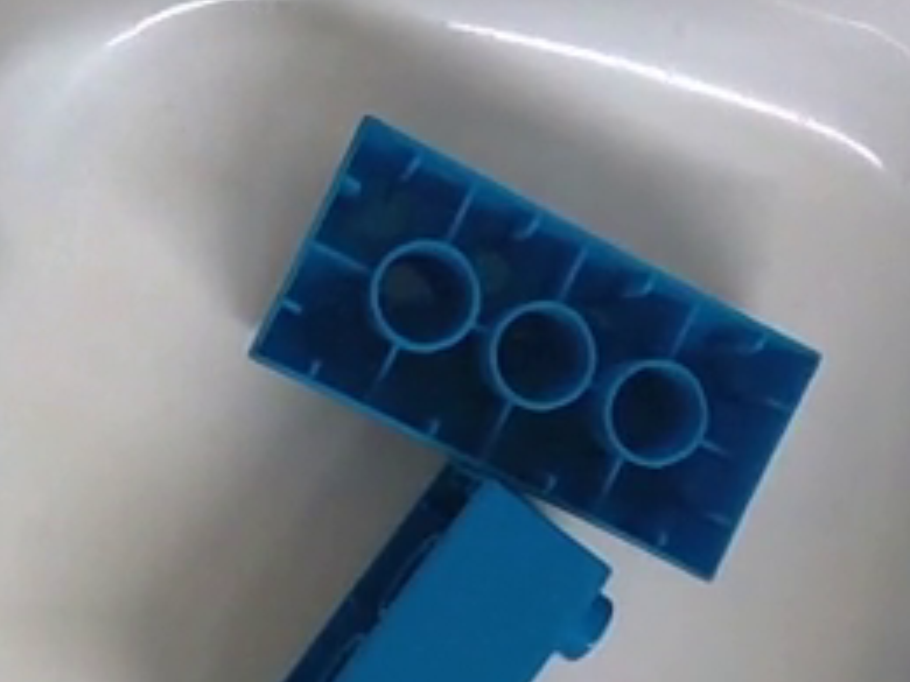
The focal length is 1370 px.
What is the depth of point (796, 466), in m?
0.193
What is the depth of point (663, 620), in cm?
19.5
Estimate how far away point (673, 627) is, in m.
0.195
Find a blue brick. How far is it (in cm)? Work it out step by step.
Position in the image: (446, 306)
Endpoints: (309, 236), (763, 463)
Size in the image = √((763 − 309)² + (463 − 236)²) = 508 px
Physical size ≈ 6.4 cm
Depth = focal length × physical size ÷ size in the image = 1370 × 6.4 ÷ 508 = 17.3 cm
